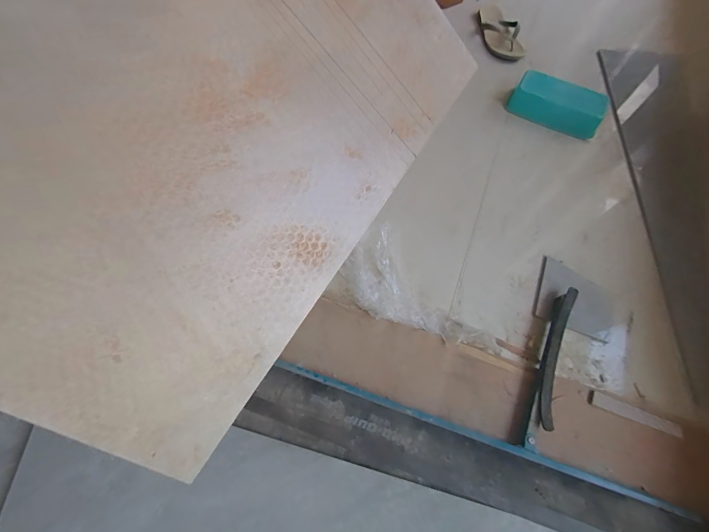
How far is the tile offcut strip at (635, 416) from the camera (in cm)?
66.0
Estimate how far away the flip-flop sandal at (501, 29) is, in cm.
120.5
